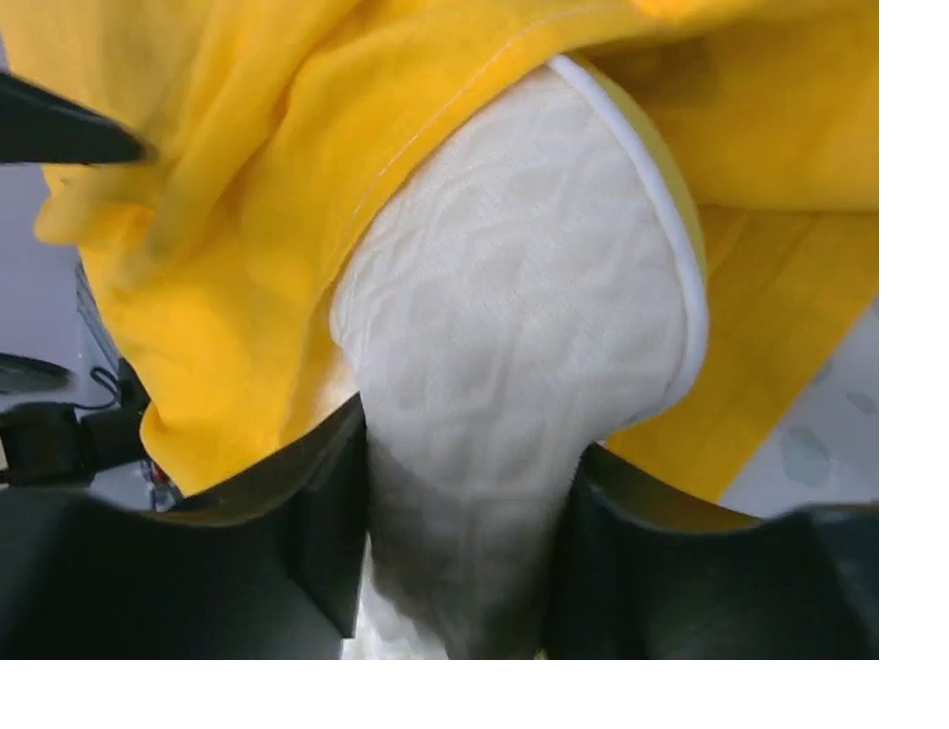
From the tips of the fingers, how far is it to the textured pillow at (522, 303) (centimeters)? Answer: 6.1cm.
